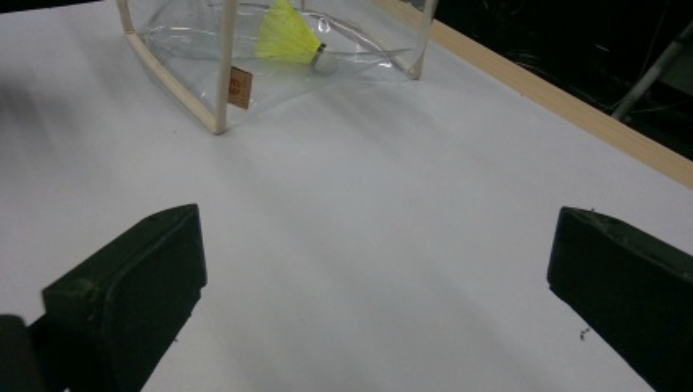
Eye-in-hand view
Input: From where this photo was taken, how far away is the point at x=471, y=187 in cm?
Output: approx. 29 cm
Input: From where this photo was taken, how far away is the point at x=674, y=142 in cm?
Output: approx. 140 cm
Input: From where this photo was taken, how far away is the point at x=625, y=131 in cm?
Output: approx. 40 cm
